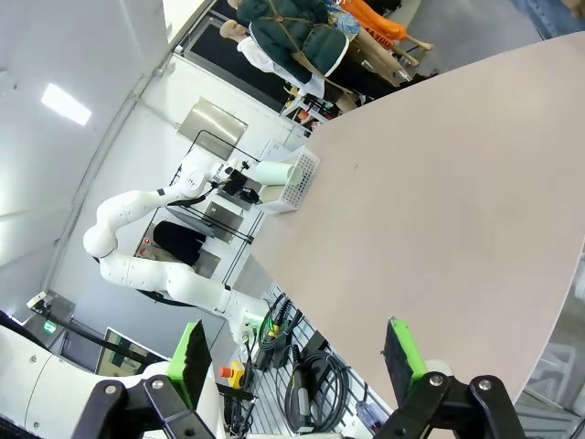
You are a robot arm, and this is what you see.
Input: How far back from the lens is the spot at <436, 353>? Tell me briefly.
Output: About 34.8 cm.
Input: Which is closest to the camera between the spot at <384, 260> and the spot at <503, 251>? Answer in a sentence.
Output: That would be the spot at <503, 251>.
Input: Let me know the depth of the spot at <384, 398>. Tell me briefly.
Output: 37.9 cm.
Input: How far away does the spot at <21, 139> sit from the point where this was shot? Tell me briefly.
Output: Close to 204.6 cm.
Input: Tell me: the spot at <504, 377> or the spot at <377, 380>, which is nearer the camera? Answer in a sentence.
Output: It looks like the spot at <504, 377> is nearer.
